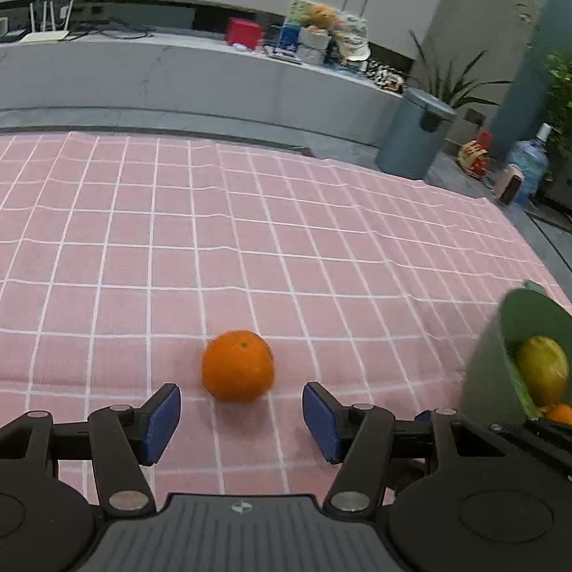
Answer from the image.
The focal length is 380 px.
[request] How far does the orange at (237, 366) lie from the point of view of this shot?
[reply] Approx. 217 mm
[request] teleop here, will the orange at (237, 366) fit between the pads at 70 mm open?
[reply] Yes
